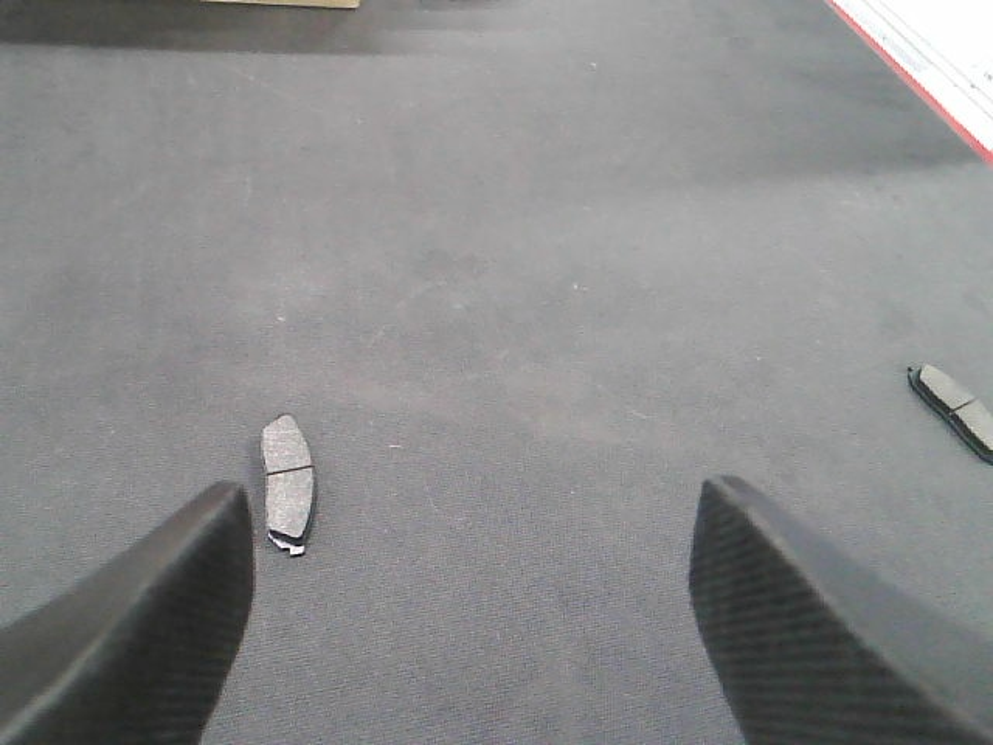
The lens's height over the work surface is 19.9 inches.
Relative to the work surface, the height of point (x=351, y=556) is 0.0 inches.
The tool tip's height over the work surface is 15.6 inches.
